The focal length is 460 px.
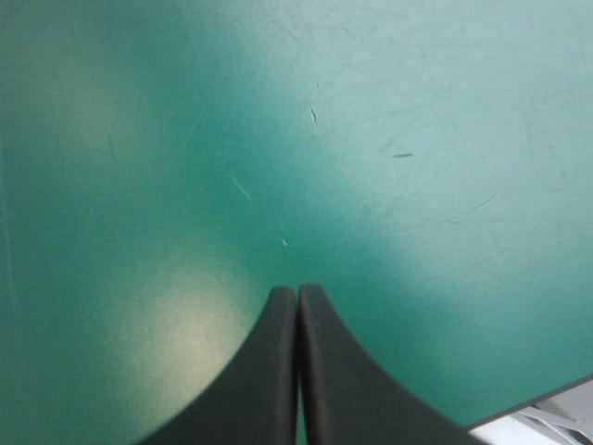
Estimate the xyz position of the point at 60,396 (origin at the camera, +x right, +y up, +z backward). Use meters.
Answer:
(-0.128, -0.109, -0.256)

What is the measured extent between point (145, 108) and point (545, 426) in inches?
10.38

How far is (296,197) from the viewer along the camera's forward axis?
24.2cm

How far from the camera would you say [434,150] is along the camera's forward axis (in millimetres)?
232

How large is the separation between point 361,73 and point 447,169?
67mm

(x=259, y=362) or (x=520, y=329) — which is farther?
(x=520, y=329)

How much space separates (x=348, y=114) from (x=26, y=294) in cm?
20.8

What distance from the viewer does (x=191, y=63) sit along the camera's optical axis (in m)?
0.258

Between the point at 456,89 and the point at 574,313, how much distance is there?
0.395ft

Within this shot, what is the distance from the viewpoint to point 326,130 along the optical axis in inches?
9.53

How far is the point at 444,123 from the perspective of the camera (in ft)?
0.761

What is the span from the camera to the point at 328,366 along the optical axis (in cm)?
7.9

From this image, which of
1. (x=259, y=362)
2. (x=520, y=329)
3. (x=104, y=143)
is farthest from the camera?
(x=104, y=143)

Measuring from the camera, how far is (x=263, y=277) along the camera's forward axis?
242mm

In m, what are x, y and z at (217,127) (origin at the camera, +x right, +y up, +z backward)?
(-0.042, 0.040, -0.252)

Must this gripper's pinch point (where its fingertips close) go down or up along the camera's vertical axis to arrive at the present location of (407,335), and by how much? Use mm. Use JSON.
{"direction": "down", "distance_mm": 36}

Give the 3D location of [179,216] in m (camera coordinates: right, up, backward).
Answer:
(-0.063, -0.009, -0.252)

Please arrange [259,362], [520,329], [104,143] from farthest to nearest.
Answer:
1. [104,143]
2. [520,329]
3. [259,362]

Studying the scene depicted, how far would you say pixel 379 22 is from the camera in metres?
0.241

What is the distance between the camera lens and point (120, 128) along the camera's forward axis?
0.860 feet

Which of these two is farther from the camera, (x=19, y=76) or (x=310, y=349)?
(x=19, y=76)

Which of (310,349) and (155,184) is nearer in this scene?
(310,349)

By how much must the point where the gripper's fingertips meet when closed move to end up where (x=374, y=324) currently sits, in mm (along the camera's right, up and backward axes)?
(39, -31, -111)

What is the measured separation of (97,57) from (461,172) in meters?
0.212

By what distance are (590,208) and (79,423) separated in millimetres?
285

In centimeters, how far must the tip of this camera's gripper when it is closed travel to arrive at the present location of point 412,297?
12.4

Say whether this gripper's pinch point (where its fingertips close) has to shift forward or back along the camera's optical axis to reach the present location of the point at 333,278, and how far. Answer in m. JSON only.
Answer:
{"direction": "forward", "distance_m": 0.116}
